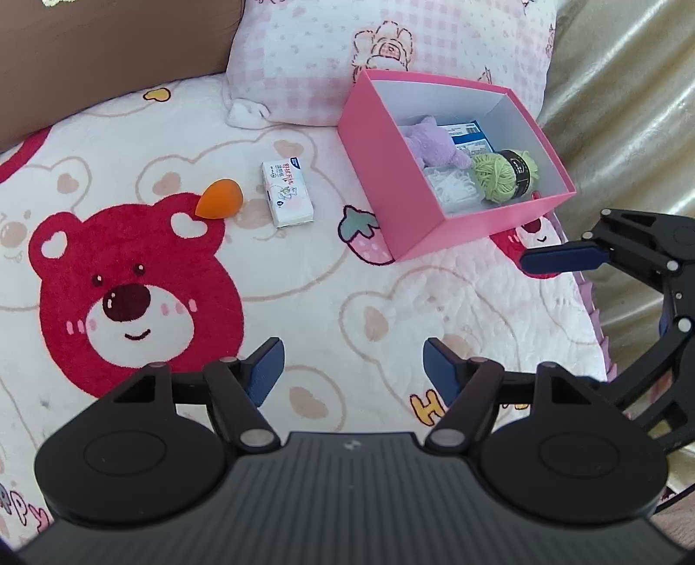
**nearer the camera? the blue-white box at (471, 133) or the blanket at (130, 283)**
blanket

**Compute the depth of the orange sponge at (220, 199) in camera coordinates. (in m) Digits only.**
0.308

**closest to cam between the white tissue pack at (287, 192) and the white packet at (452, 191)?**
white tissue pack

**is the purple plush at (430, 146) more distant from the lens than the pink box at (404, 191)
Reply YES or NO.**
YES

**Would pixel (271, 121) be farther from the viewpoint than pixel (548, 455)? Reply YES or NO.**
YES

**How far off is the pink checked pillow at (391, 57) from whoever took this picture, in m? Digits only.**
0.373

